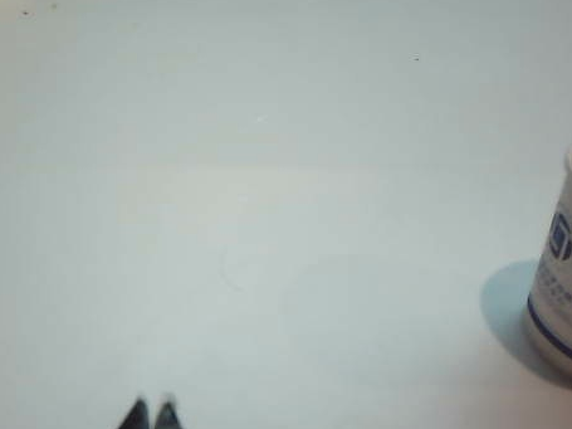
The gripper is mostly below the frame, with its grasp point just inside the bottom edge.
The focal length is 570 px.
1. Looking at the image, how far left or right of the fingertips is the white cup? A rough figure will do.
15 centimetres to the right
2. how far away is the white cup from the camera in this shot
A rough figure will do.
approximately 22 centimetres
